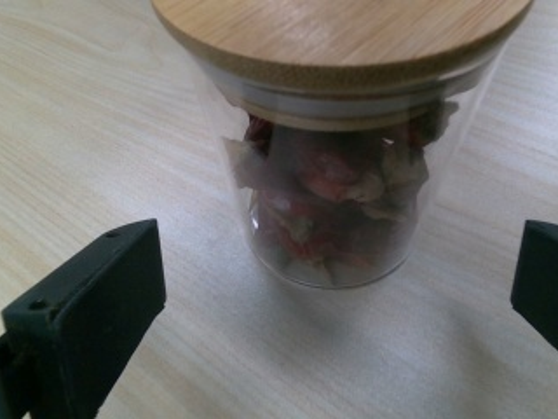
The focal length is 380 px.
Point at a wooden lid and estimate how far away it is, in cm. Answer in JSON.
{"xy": [319, 46], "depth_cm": 5.2}
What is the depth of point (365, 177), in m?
0.077
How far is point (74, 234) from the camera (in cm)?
13.7
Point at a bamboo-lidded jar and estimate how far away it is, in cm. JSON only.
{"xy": [342, 91], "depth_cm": 5.3}
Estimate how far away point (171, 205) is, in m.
0.142
